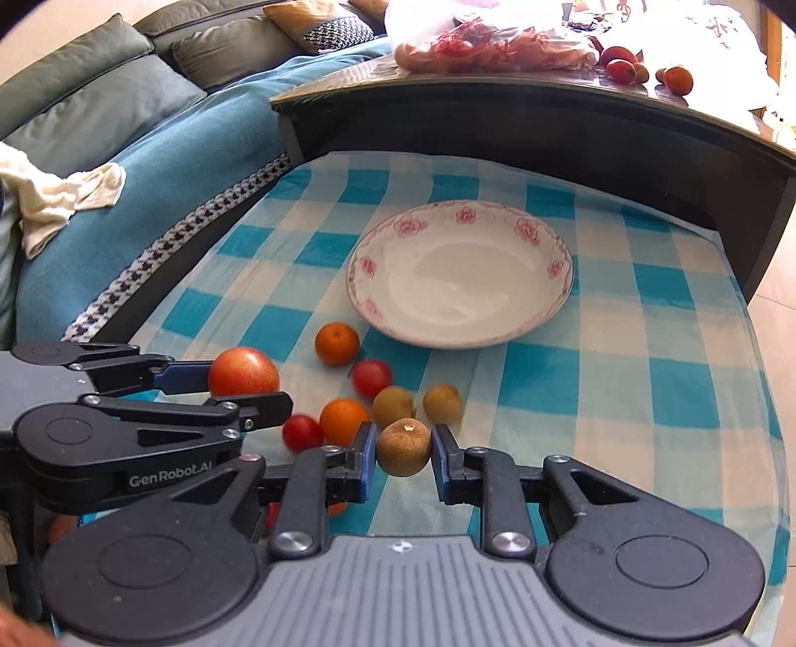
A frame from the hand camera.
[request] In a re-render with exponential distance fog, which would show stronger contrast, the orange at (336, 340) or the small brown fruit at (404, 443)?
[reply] the small brown fruit
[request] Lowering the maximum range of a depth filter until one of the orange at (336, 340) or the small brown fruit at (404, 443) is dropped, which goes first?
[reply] the orange
